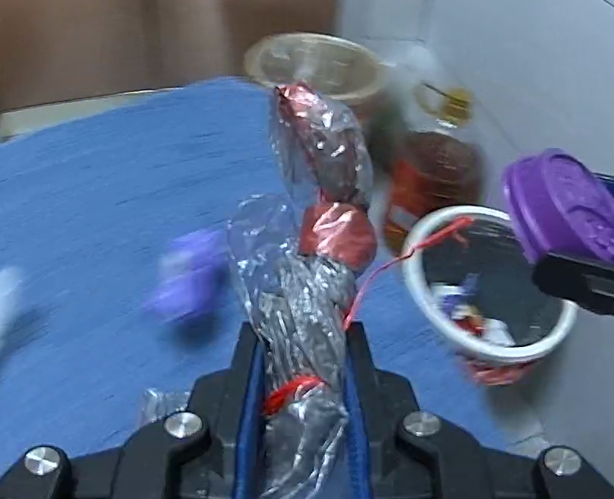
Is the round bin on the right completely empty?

No, there are several pieces of rubbish inside it.

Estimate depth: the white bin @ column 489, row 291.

Around 71.9 centimetres.

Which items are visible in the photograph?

Visible items include a clear plastic wrapper with red parts held by the gripper, a white-rimmed bin, a large bottle of amber liquid, a translucent round container, a purple lid-like object and a blurred purple item.

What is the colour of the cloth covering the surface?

The cloth is blue.

